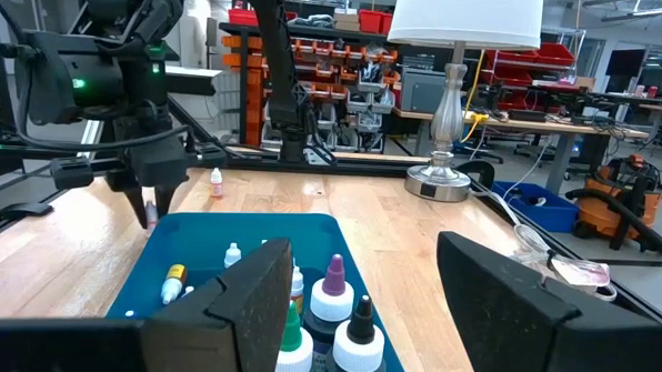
farther item, the spot at (468, 192) vs the spot at (641, 32) = The spot at (641, 32).
dist the spot at (322, 20) to the spot at (468, 192) = 1.79 m.
camera range to the spot at (322, 20) = 2.15 m.
the spot at (625, 201) camera depth = 2.34 m.
